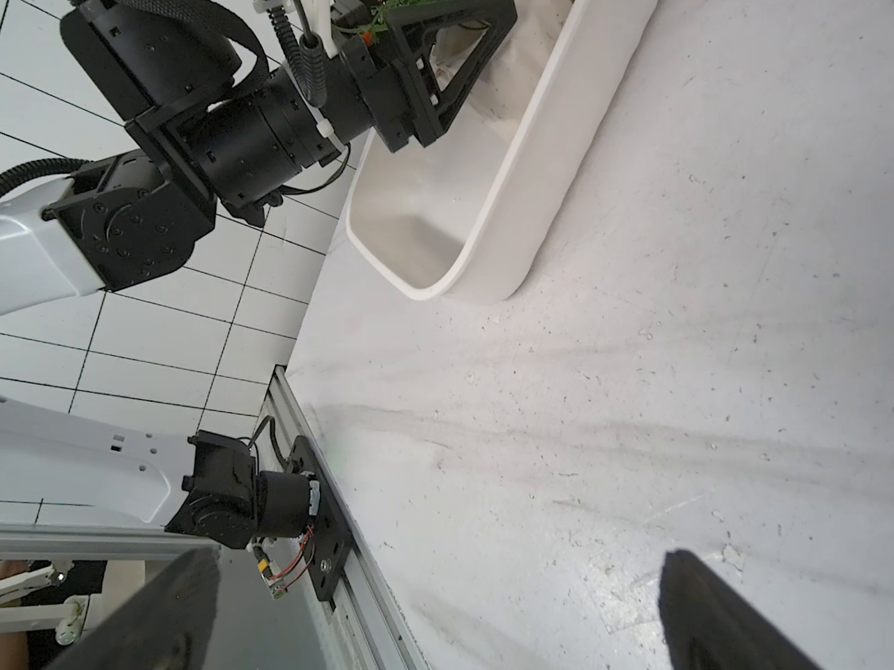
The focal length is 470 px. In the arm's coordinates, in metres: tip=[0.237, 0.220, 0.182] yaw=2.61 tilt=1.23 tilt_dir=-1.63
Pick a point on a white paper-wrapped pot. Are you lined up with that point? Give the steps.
White paper-wrapped pot: at (532, 14)
Spot straight below the gripper: (769, 593)
Gap right in the picture ~ -0.006 m
Gap up in the picture ~ 0.284 m
Picture right, in the arm's axes = (cos(yaw), sin(yaw)) = (cos(2.61), sin(2.61)) = (-0.862, 0.507)
Picture up, in the arm's axes = (-sin(yaw), cos(yaw)) = (-0.507, -0.862)
Move = gap right * picture right + gap up * picture up = -0.006 * (-0.862, 0.507) + 0.284 * (-0.507, -0.862) = (-0.139, -0.248) m
Goal = tip + move = (0.237, 0.220) + (-0.139, -0.248) = (0.098, -0.028) m
Length of the move = sqrt((-0.139)**2 + (-0.248)**2) = 0.284 m
Lined up (within 0.02 m)? 0.284 >= 0.02, so no
